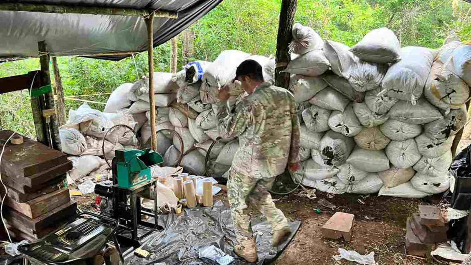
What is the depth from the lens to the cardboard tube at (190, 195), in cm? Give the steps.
Opposite edges: (187, 180), (192, 207)
Physical size across the line of sight: about 32.7 cm
Size in pixels = sqrt((192 - 187)^2 + (207 - 180)^2) = 27 px
Focal length: about 320 px
Depth = focal length * physical size / size in pixels = 320 * 32.7 / 27 = 387.6 cm
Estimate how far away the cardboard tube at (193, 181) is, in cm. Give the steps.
Opposite edges: (188, 176), (196, 188)
Physical size across the line of sight: about 18.6 cm
Size in pixels = sqrt((196 - 188)^2 + (188 - 176)^2) = 14 px
Depth = focal length * physical size / size in pixels = 320 * 18.6 / 14 = 425.1 cm
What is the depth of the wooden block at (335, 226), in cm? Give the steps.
Opposite edges: (321, 227), (351, 231)
Physical size across the line of sight: about 30.3 cm
Size in pixels = sqrt((351 - 321)^2 + (231 - 227)^2) = 30 px
Depth = focal length * physical size / size in pixels = 320 * 30.3 / 30 = 323.2 cm
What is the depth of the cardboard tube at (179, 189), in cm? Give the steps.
Opposite edges: (178, 176), (179, 198)
Physical size across the line of sight: about 27.1 cm
Size in pixels = sqrt((179 - 178)^2 + (198 - 176)^2) = 22 px
Depth = focal length * physical size / size in pixels = 320 * 27.1 / 22 = 394.2 cm
